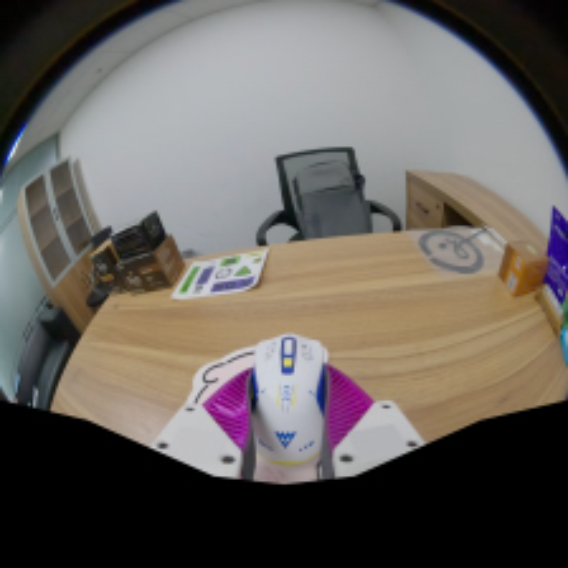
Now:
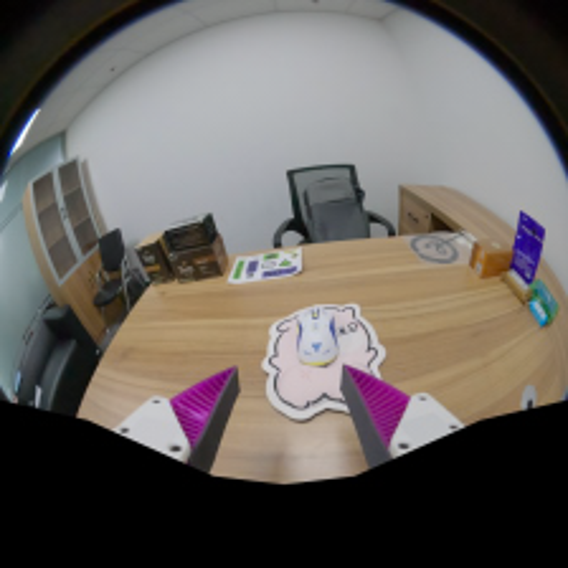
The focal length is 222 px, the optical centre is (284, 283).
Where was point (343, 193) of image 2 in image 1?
[339, 180]
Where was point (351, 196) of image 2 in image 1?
[348, 183]
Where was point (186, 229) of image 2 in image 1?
[126, 234]
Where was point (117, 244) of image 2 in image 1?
hidden
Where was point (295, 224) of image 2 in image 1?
[285, 216]
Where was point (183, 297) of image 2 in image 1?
[129, 314]
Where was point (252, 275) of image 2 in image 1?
[201, 288]
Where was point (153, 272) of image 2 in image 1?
[108, 282]
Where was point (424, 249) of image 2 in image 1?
[438, 251]
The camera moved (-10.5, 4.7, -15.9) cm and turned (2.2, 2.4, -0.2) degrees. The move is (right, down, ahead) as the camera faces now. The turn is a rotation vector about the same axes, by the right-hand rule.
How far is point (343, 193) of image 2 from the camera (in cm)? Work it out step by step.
In image 1: (339, 180)
Lens distortion: too large to triangulate
Depth ≈ 111.8 cm
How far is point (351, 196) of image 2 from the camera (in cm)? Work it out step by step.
In image 1: (348, 183)
Lens distortion: too large to triangulate
Depth ≈ 111.2 cm
